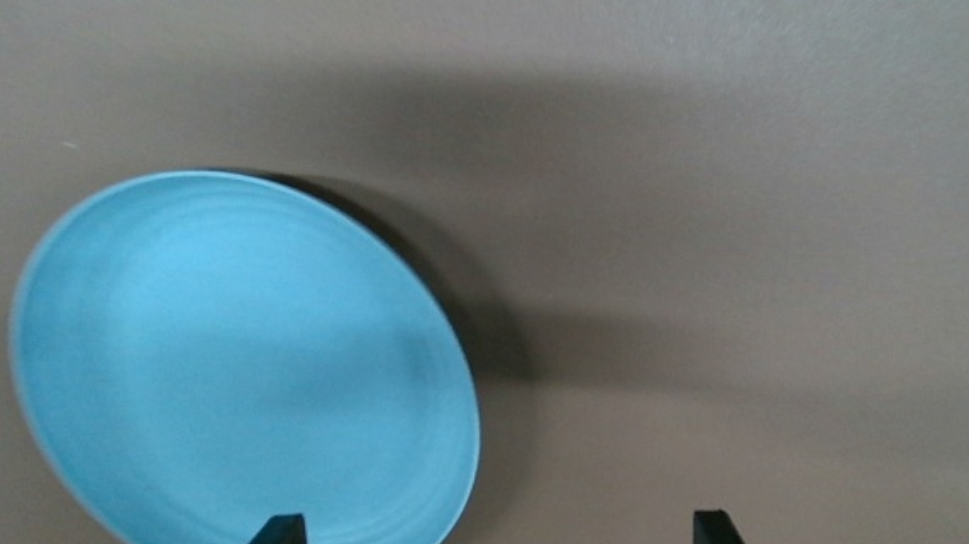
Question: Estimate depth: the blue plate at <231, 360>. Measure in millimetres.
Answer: 285

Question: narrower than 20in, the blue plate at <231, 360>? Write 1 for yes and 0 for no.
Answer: 1

